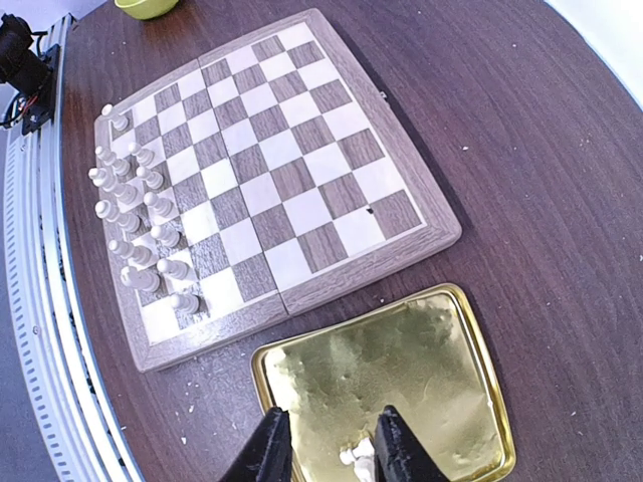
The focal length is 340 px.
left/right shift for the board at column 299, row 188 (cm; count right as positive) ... -2.3
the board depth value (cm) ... 26.5
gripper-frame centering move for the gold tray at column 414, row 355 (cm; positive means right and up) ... [6.6, -9.6]
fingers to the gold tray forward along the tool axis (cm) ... 12.8
